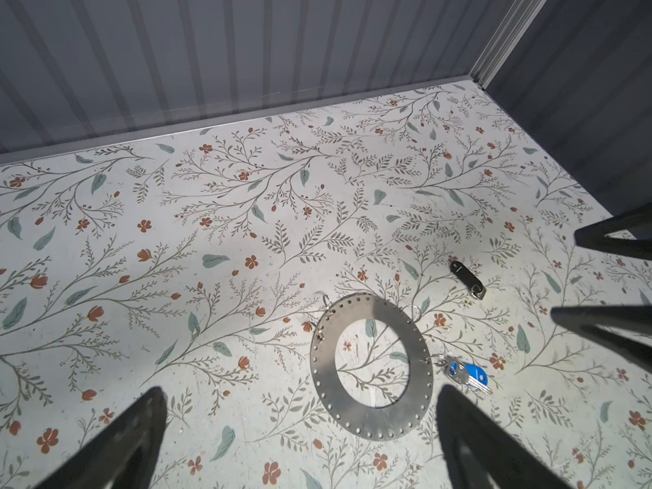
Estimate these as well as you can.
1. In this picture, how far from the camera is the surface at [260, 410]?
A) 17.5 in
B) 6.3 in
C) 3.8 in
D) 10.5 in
D
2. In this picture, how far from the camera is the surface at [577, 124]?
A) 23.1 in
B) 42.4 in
A
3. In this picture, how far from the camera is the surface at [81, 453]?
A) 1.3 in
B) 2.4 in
B
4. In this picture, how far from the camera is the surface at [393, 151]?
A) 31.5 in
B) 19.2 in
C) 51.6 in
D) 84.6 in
B
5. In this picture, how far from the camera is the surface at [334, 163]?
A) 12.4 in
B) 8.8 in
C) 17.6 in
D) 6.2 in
C
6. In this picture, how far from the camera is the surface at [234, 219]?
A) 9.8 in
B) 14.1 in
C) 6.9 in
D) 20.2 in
B
